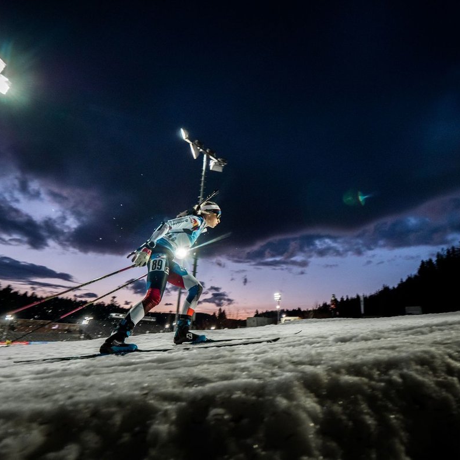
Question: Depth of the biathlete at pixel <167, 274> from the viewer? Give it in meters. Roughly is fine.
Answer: about 2.59 meters

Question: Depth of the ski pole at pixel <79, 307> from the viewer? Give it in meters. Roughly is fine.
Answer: about 3.25 meters

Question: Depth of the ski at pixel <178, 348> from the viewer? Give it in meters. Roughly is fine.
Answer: about 2.12 meters

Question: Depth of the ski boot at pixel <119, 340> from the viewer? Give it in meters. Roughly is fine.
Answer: about 2.20 meters

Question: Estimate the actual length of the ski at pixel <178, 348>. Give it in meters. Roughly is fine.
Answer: about 1.89 meters

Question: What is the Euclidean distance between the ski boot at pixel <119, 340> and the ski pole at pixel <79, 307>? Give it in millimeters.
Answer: about 1382 millimeters

